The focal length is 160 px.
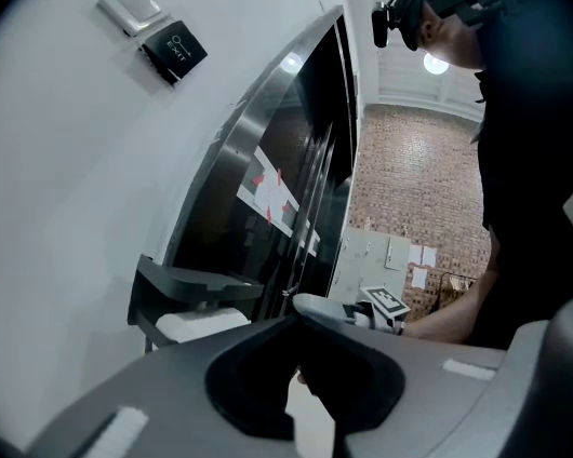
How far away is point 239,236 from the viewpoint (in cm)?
39.7

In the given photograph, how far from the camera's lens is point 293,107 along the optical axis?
54.3 centimetres

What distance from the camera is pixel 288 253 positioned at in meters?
0.669

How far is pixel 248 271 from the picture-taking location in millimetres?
450

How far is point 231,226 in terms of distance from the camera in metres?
0.364

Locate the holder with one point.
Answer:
[185,284]
